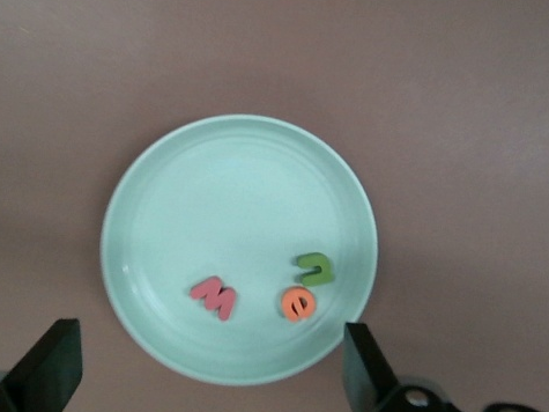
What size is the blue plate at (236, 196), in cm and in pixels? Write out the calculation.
Real size ≈ 19.7 cm
Opposite edges: (102, 249), (376, 249)
Size in pixels = 376 - 102 = 274 px
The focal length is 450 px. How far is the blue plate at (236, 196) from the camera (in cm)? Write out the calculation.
Depth = focal length * real size / size in pixels = 450 * 19.7 / 274 = 32.4 cm
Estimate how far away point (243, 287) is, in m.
0.34
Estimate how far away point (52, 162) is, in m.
0.34
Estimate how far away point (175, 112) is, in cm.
33.5
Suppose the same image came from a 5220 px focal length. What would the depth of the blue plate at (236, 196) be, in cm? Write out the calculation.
Depth = focal length * real size / size in pixels = 5220 * 19.7 / 274 = 375.3 cm
